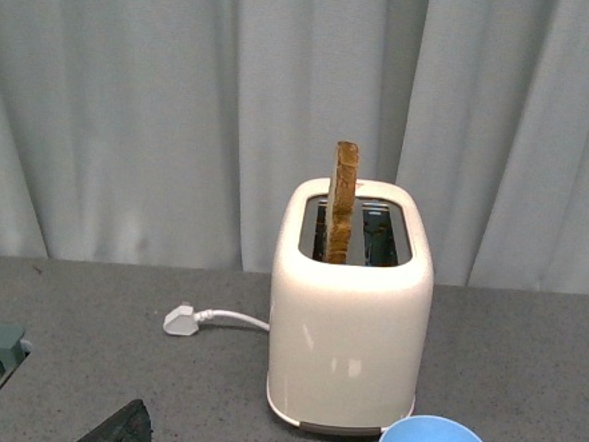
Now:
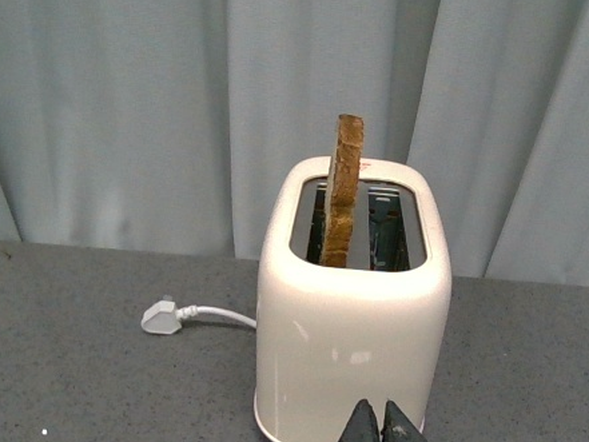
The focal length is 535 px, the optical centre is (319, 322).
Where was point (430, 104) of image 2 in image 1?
[414, 133]
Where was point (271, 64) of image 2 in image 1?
[276, 100]
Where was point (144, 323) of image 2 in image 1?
[166, 326]
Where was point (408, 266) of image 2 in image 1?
[397, 263]
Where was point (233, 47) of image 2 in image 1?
[243, 86]
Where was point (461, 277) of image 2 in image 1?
[446, 285]
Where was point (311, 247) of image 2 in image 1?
[315, 252]
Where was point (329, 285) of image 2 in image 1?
[331, 279]
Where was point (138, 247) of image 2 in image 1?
[154, 262]
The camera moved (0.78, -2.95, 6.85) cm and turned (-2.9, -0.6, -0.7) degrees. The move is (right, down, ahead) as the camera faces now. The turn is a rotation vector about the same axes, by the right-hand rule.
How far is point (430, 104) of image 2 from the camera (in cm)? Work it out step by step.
In image 1: (414, 133)
Lens distortion: small
Without the rotation = (414, 133) rotated by (2.9, 0.6, 0.7) degrees = (424, 103)
Disparity in x = 424 - 430 = -6 px, too small to triangulate
Depth ≈ 51.6 cm
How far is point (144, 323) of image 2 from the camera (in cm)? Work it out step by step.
In image 1: (166, 326)
Lens distortion: small
Without the rotation = (166, 326) rotated by (2.9, 0.6, 0.7) degrees = (172, 297)
Disparity in x = 172 - 144 = 28 px
Pixels from centre = 172 - 319 = -147 px
Depth = (focal length * move right - pixels from centre * move ahead) / disparity = (535 * 0.78 - (-147) * 6.85) / 28 = (417.3 - (-1006.95)) / 28 = 1424.25 / 28 = 50.9 cm
